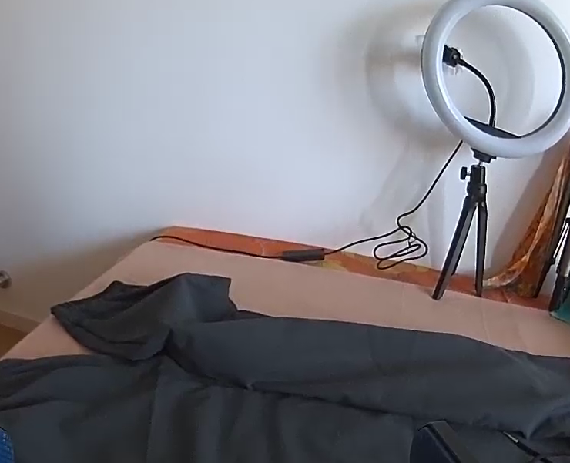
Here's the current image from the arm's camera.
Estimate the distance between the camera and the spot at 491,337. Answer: The range from the camera to the spot at 491,337 is 0.605 metres.
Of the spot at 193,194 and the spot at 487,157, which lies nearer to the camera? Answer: Of the spot at 193,194 and the spot at 487,157, the camera is closer to the spot at 487,157.
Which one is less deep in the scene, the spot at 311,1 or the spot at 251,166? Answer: Comparing the spot at 311,1 and the spot at 251,166, the smaller distance from the camera belongs to the spot at 311,1.
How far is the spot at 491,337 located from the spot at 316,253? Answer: The segment joining the spot at 491,337 and the spot at 316,253 has a length of 0.307 metres.
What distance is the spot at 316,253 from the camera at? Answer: Relative to the camera, the spot at 316,253 sits at a depth of 0.766 metres.
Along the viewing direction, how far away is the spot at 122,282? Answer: Relative to the camera, the spot at 122,282 sits at a depth of 0.641 metres.
